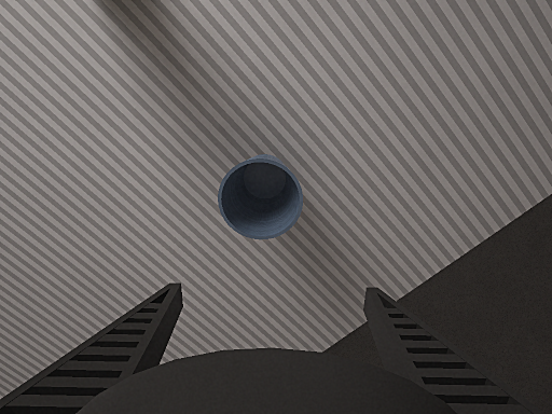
| sensor-to-point x=211, y=347 distance | 43.2 centimeters |
| measured depth of point x=5, y=53 | 31.5 centimeters |
| point x=125, y=18 z distance from camera | 30.4 centimeters |
